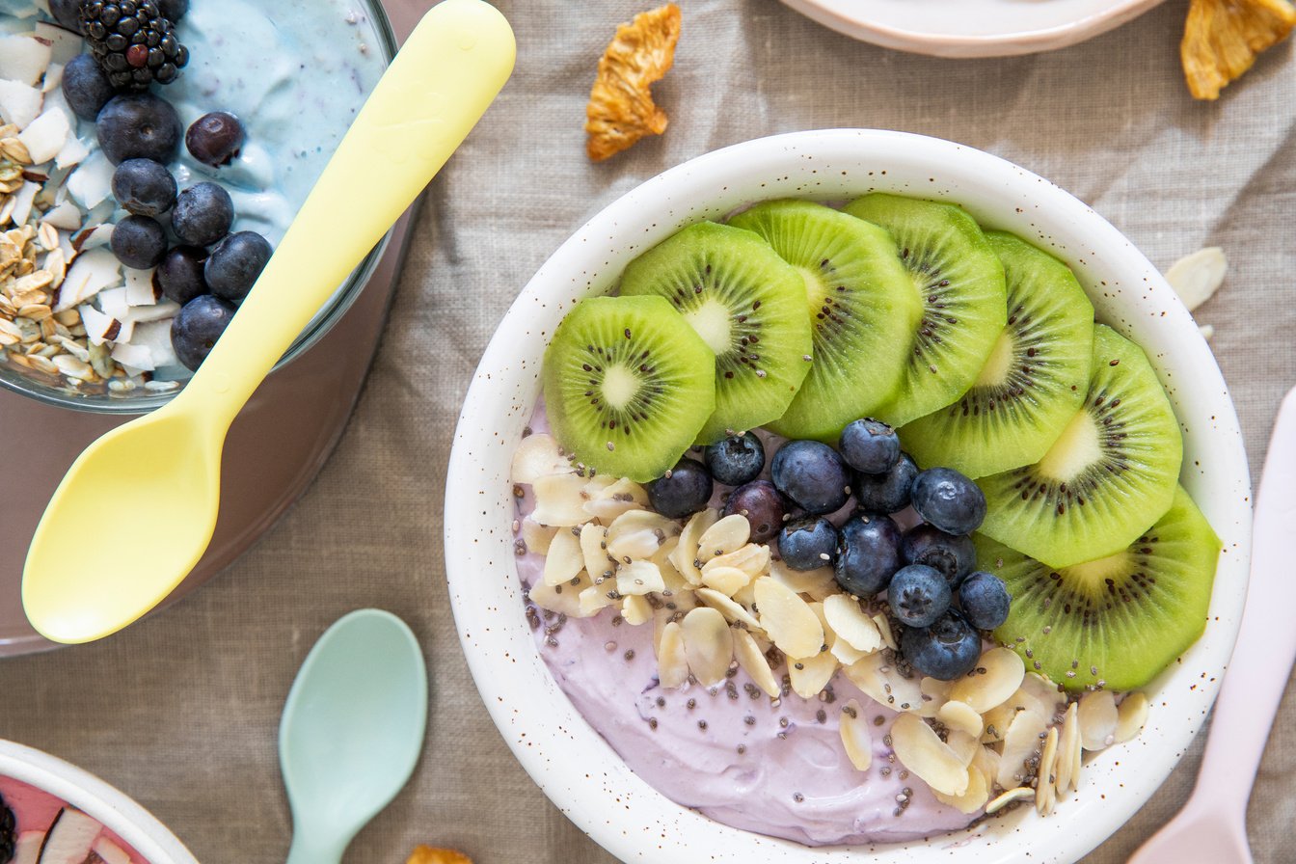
<question>Checking: how far is the blueberry at pixel (139, 128) from my camera right now? No need to be exact.</question>
<answer>About 310 millimetres.</answer>
<question>Checking: how far is the kiwi slice at pixel (1016, 372) from my camera right now? No need to be exact.</question>
<answer>About 304 millimetres.</answer>
<question>Checking: how far is the sliced almond at pixel (1068, 751) from my camera right now? No need to be exact.</question>
<answer>About 302 millimetres.</answer>
<question>Checking: how far is the point at (47, 110) from my camera right now? No need to be exact.</question>
<answer>About 321 millimetres.</answer>
